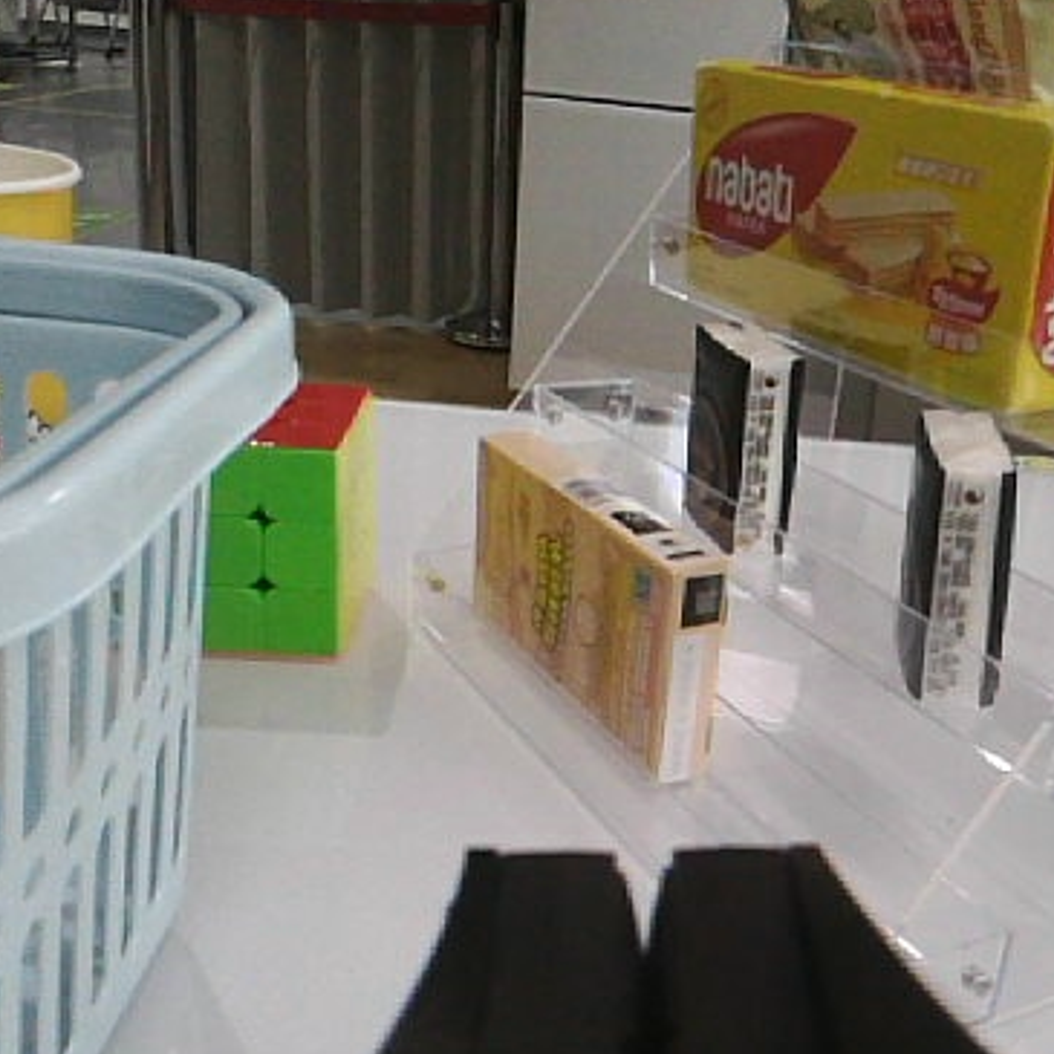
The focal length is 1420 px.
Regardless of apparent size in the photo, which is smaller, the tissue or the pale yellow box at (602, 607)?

the tissue

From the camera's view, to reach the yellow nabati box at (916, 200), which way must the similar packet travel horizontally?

right

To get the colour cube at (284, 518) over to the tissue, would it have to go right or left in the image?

right

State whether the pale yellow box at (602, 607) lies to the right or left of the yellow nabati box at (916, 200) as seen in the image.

left

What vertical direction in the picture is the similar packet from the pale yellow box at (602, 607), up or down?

up

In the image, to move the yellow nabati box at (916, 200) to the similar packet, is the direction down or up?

down

